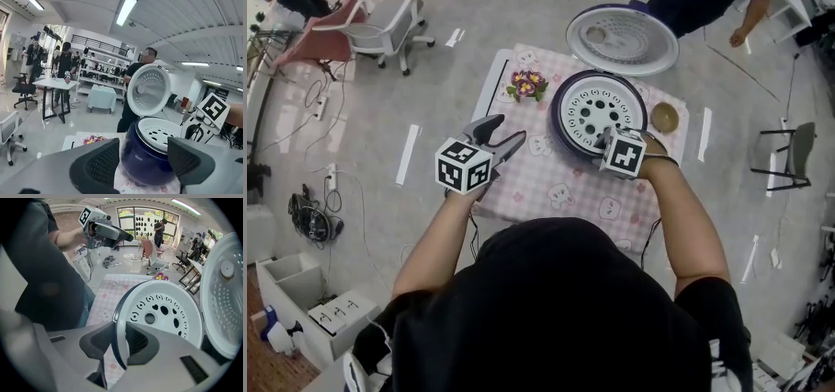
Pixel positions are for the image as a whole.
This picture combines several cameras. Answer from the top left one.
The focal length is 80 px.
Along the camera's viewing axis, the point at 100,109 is 8.5 ft out.
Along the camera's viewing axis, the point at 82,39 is 12.0 ft out.
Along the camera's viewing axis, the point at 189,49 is 7.1 ft out.
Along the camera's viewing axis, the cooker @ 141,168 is 0.7 ft out.
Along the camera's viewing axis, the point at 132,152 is 0.8 ft out.
